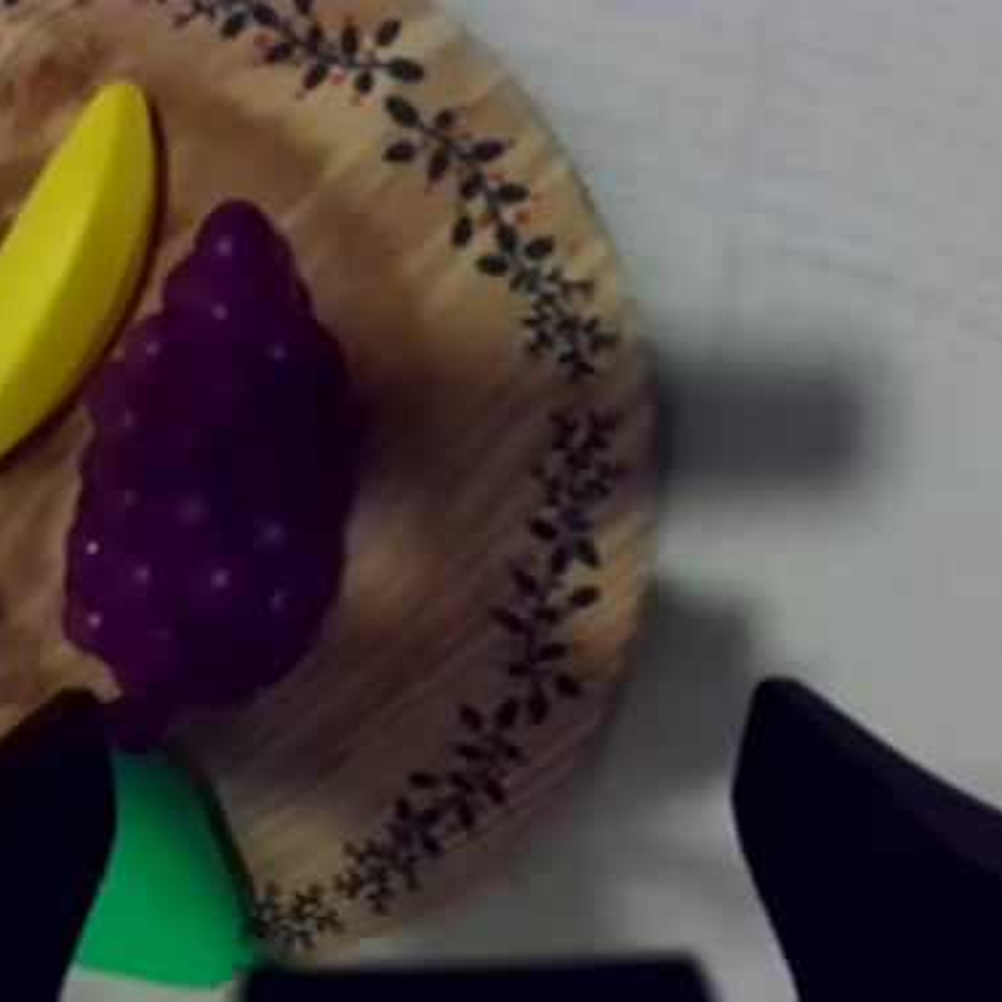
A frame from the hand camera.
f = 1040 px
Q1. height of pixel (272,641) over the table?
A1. roughly 3.7 centimetres

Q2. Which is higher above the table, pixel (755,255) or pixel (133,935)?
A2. pixel (133,935)

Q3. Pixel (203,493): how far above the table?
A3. roughly 5.0 centimetres

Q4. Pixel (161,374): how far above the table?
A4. roughly 4.7 centimetres

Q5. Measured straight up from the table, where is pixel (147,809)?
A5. roughly 4.2 centimetres

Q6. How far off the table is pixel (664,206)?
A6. roughly 0.0 centimetres

